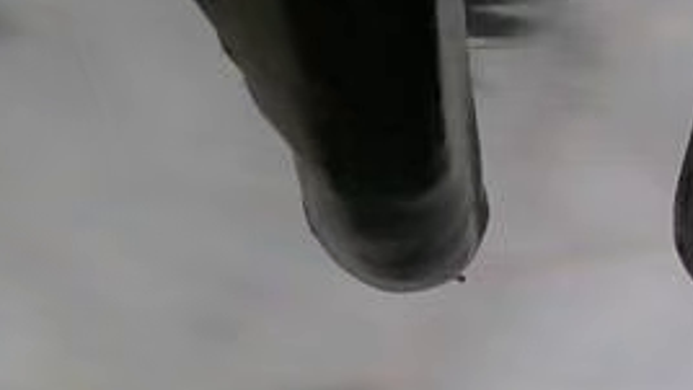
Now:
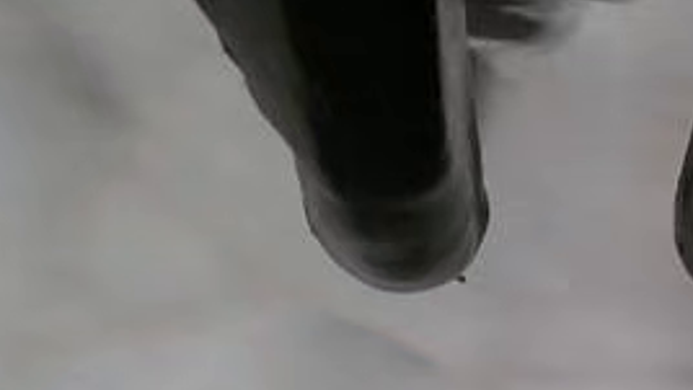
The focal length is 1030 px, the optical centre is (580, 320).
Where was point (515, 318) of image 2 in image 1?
out of view
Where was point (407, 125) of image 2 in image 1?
on the gripper
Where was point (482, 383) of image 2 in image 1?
out of view
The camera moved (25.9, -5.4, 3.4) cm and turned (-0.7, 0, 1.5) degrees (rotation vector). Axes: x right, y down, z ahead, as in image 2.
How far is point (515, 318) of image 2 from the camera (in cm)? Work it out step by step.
In image 1: out of view, so can't triangulate
Estimated depth ≈ 61.6 cm
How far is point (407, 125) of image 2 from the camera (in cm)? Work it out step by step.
In image 1: it moves with the camera, so can't triangulate
Estimated depth ≈ 7.0 cm
